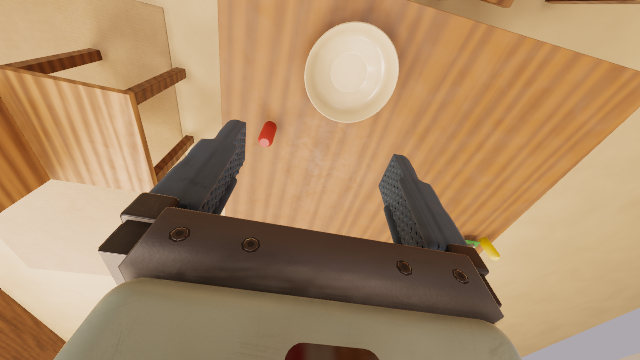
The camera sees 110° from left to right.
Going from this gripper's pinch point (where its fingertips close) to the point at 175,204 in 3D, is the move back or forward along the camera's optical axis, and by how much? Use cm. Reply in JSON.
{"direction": "back", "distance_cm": 7.6}

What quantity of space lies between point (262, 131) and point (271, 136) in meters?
0.024

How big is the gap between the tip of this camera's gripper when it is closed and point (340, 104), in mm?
385

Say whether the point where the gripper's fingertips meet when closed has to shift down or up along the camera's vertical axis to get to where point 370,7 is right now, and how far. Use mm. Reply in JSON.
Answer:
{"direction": "up", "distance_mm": 296}

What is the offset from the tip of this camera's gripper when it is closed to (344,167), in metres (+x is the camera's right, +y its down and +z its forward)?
(0.068, -0.019, 0.473)

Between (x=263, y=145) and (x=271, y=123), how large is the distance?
7.0 centimetres

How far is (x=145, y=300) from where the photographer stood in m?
0.044

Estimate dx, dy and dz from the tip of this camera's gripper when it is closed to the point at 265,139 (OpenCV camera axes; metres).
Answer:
(-0.115, -0.070, 0.332)

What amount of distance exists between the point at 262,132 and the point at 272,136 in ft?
0.074

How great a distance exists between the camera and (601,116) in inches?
21.47

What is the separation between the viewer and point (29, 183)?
2.962 feet

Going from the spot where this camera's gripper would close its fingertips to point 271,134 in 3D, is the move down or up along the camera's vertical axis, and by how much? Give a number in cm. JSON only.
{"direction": "up", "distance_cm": 8.4}

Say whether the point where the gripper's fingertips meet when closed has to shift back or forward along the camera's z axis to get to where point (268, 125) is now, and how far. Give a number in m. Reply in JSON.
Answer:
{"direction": "forward", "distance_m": 0.369}

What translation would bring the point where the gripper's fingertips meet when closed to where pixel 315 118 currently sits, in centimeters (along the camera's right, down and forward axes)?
(-0.9, -13.0, 38.6)

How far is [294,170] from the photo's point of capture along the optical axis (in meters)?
0.630

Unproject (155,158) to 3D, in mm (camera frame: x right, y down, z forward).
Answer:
(-1047, -137, 1452)

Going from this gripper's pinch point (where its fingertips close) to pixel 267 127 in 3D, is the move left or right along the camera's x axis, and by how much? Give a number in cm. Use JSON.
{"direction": "left", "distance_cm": 11.7}

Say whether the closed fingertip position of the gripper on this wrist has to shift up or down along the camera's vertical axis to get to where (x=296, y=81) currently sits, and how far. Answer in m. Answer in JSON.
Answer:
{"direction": "up", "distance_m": 0.195}

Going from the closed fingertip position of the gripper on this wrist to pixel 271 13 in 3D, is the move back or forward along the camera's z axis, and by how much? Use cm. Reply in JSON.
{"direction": "forward", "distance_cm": 26.3}

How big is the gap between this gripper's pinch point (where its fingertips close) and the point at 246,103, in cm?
42.8
